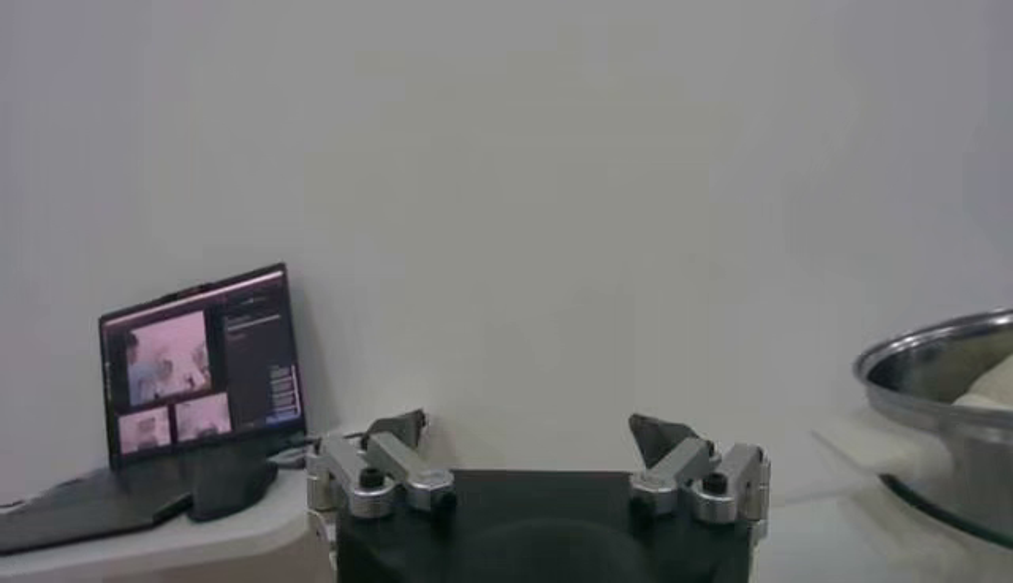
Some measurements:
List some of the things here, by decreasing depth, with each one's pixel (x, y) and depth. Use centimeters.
black laptop: [204, 374]; 80.0 cm
black computer mouse: [220, 490]; 49.1 cm
metal pan: [914, 379]; 41.9 cm

